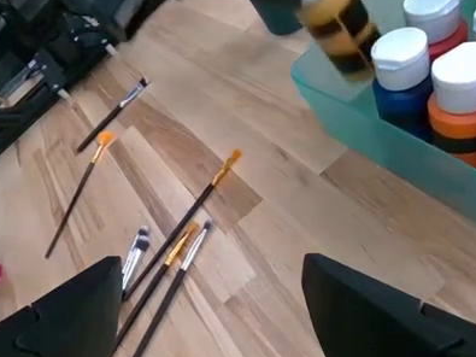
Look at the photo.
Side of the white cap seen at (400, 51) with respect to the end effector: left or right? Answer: right
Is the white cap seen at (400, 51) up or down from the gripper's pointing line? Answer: up
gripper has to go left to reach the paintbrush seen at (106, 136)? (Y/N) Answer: Y
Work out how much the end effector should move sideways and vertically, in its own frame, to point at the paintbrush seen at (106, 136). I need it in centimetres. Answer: left 11.0, down 4.6
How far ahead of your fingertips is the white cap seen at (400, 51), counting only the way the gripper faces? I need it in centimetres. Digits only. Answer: 12.1
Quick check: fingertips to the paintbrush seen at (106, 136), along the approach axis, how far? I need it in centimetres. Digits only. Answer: 41.2
